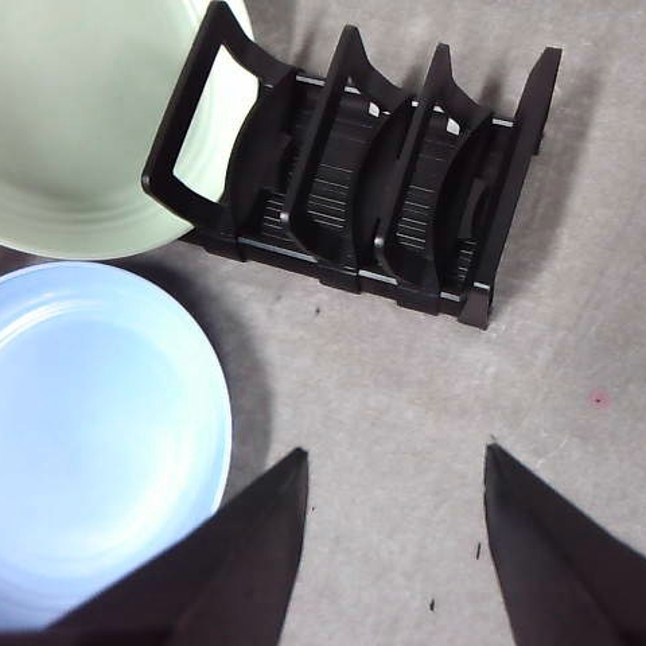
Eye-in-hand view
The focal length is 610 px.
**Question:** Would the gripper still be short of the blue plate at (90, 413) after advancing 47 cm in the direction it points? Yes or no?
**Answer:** No.

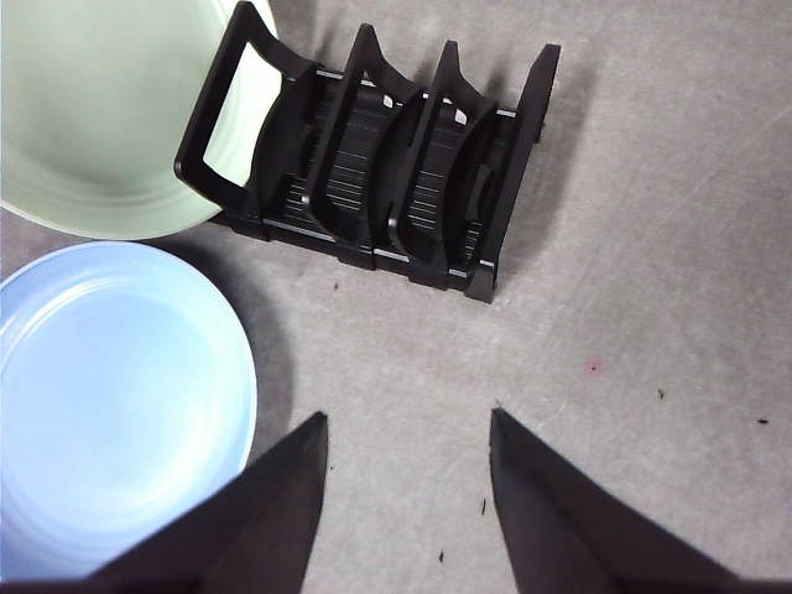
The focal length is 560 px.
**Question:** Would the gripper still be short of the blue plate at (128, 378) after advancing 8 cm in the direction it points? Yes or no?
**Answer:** Yes.

